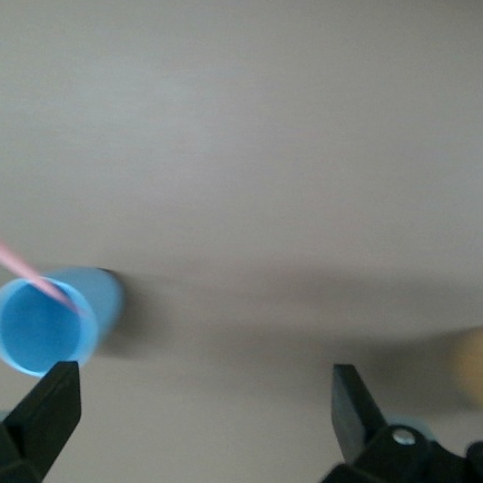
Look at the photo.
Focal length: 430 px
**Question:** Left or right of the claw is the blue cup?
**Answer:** Left.

